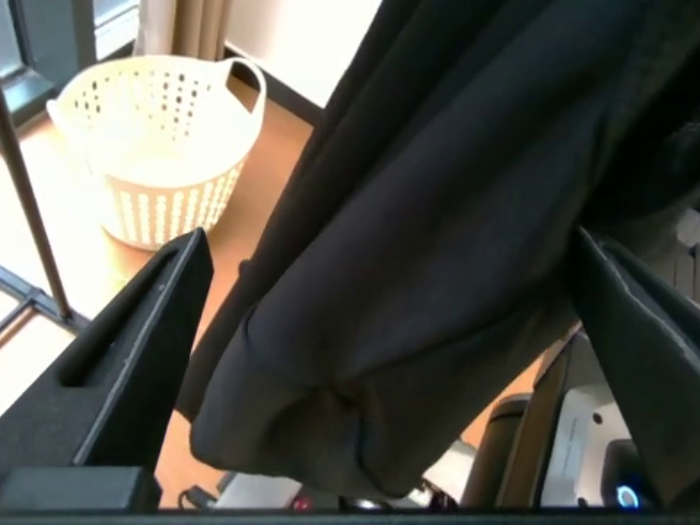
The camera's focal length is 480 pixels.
Is the spot at pixel column 515, row 460 nearer to the camera than the spot at pixel column 161, row 51, or the other way round?
A) the spot at pixel column 161, row 51
B) the spot at pixel column 515, row 460
B
Quick one: depth of the spot at pixel column 289, row 115?
A) 1.13 m
B) 1.61 m
B
Depth estimate for the spot at pixel column 219, row 213, please.
A) 0.55 m
B) 1.20 m
C) 2.61 m
B
From the camera, how far is the spot at pixel column 238, row 210?
A) 0.94 m
B) 1.35 m
C) 0.66 m
B
Less than 1.8 m from the camera: is that where the spot at pixel column 158, row 145 is?
A) No
B) Yes
B
Please tell me the depth of the spot at pixel column 54, row 80 as seen from the camera.
A) 1.27 m
B) 0.68 m
C) 2.39 m
A
